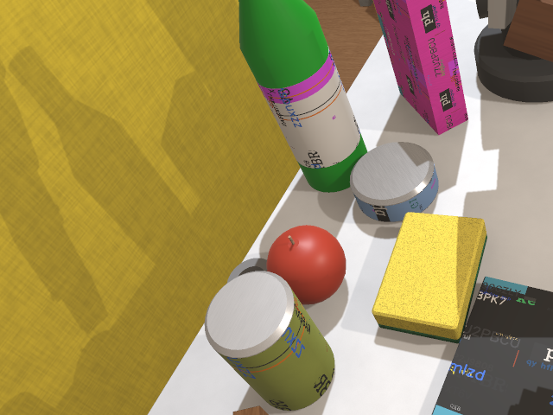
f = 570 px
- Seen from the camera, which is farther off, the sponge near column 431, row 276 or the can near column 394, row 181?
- The can.
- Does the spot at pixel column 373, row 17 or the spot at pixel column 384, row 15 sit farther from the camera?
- The spot at pixel column 373, row 17.
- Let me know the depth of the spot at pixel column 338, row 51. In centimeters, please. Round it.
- 240 cm.
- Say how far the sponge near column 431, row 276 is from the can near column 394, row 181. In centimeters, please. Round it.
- 11 cm.
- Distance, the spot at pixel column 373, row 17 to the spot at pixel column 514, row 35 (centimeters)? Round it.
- 227 cm.
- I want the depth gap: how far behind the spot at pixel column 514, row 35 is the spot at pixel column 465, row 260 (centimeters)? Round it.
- 16 cm.
